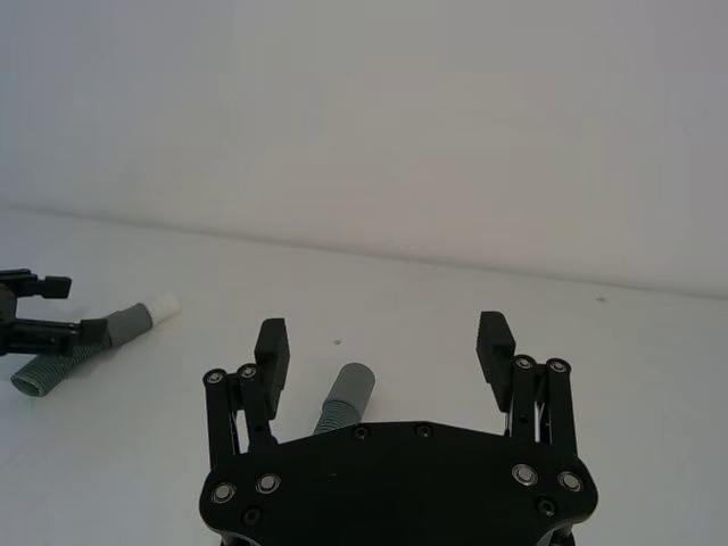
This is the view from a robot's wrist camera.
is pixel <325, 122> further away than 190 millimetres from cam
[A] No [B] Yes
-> B
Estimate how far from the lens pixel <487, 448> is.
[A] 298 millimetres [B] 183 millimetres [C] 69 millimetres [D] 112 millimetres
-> D
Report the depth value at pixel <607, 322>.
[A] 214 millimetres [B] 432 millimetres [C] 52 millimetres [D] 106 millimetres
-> B
